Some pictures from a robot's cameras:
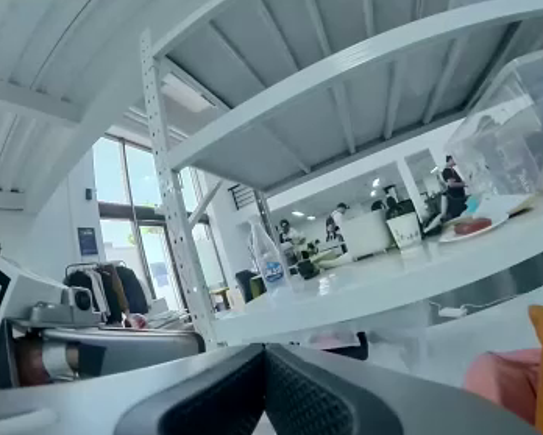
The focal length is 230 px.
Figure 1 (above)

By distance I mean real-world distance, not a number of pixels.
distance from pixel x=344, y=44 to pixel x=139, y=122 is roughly 5.14 m
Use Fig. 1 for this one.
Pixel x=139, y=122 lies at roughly 4.65 m from the camera.
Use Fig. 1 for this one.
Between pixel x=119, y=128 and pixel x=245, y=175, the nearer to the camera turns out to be pixel x=245, y=175.
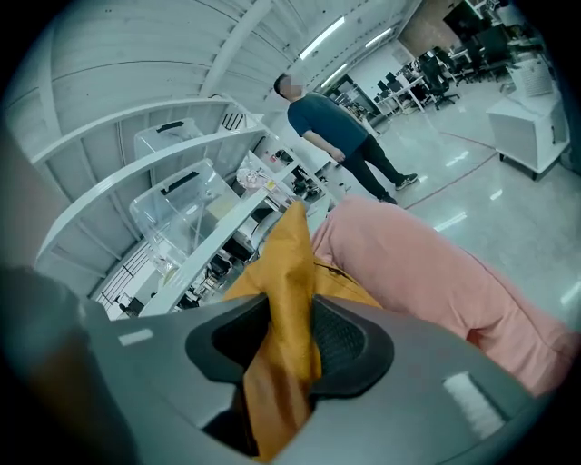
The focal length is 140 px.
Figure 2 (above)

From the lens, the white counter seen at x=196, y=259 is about 0.38 m away.
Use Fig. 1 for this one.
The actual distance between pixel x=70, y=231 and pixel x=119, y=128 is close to 2.51 m.
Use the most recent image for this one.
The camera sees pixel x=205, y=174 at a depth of 0.55 m.
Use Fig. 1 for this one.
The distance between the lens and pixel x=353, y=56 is 0.40 m.
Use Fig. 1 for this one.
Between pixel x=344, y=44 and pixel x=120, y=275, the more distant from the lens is pixel x=120, y=275.
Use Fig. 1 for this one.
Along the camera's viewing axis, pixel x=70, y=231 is 2.97 m out.
